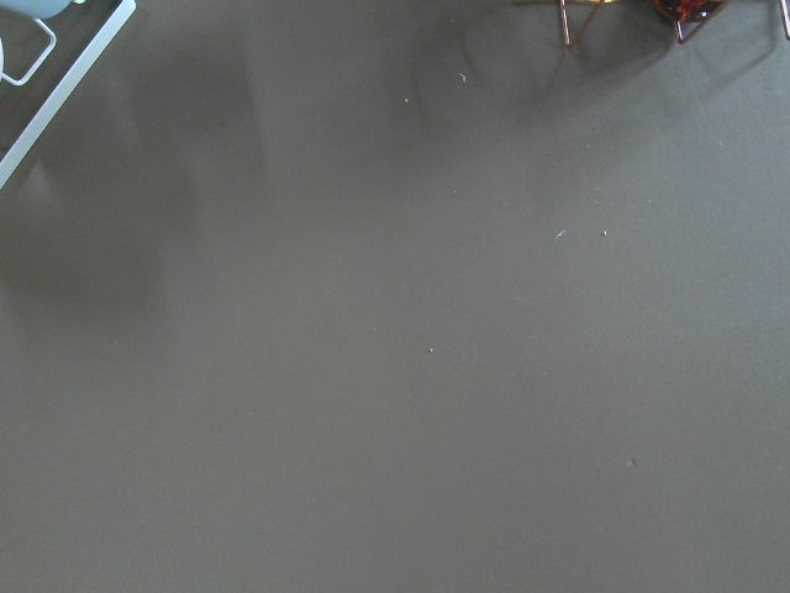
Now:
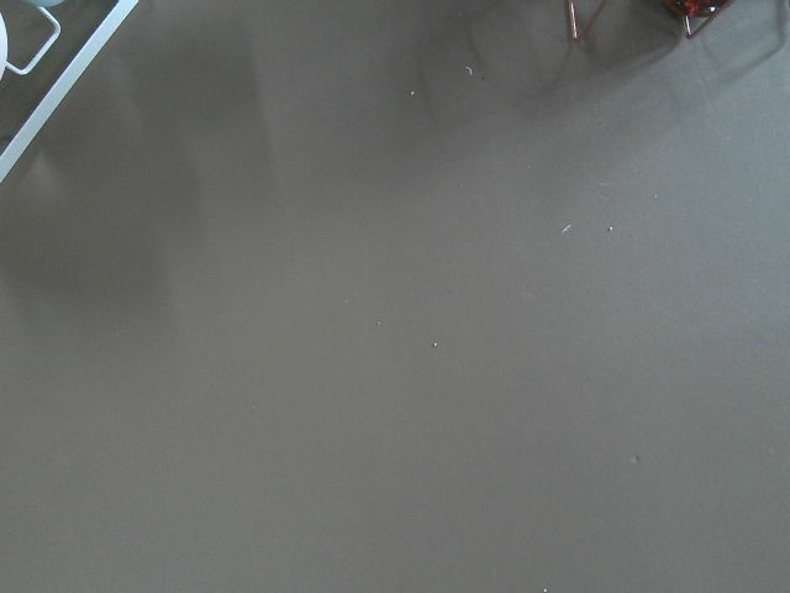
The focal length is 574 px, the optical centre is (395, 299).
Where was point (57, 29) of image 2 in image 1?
[53, 39]
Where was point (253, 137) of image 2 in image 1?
[249, 145]
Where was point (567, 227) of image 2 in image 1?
[561, 232]
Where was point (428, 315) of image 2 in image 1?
[424, 321]
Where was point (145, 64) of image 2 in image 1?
[140, 74]
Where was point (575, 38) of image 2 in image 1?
[568, 45]
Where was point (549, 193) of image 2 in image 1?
[543, 198]
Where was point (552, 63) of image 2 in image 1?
[545, 69]
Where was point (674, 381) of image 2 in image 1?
[669, 384]
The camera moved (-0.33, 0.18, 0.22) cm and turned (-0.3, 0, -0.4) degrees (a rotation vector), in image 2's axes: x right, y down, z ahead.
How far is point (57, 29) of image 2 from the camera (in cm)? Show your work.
Same point in image 1: (53, 39)
Lens distortion: small
Corrected for the turn = (53, 39) rotated by (0.3, 0, 0.4) degrees = (54, 33)
Shift in y = 33 − 29 = 4 px, too small to triangulate
Estimated depth ≈ 39.7 cm
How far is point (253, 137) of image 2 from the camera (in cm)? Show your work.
Same point in image 1: (249, 145)
Lens distortion: small
Corrected for the turn = (249, 145) rotated by (0.3, 0, 0.4) degrees = (250, 141)
Shift in y = 141 − 137 = 4 px, too small to triangulate
Estimated depth ≈ 40.6 cm
